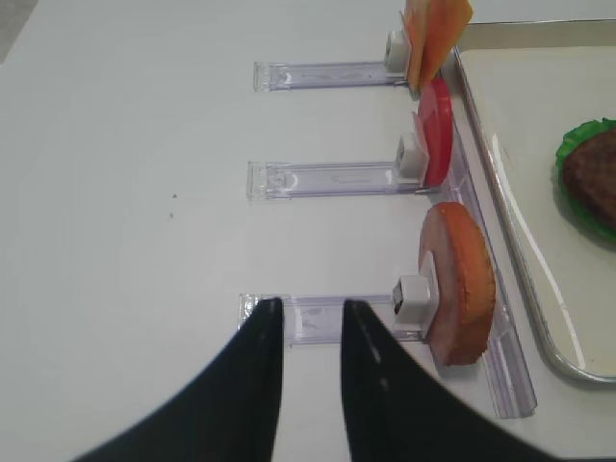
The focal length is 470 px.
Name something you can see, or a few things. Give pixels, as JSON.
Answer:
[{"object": "clear rack", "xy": [318, 317]}]

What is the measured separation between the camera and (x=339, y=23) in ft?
1.79

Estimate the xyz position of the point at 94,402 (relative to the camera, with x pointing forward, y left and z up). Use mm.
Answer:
(317, 143, -129)

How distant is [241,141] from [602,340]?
326 millimetres

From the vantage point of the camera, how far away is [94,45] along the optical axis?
541 mm

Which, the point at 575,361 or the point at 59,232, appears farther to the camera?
the point at 59,232

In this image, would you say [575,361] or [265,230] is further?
[265,230]

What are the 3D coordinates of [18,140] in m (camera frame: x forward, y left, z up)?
(0.462, 0.282, 0.067)

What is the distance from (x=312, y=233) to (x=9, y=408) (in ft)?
0.80

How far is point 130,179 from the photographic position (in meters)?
0.43

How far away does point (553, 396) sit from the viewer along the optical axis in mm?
291

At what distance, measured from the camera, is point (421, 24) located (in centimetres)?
40.5

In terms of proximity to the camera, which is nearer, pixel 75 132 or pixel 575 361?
pixel 575 361

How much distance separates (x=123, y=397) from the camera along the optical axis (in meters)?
0.32

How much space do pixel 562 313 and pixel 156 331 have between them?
0.926ft

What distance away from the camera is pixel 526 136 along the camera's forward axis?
1.350 ft

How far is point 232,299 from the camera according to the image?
352 mm

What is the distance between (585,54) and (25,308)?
54.8 centimetres
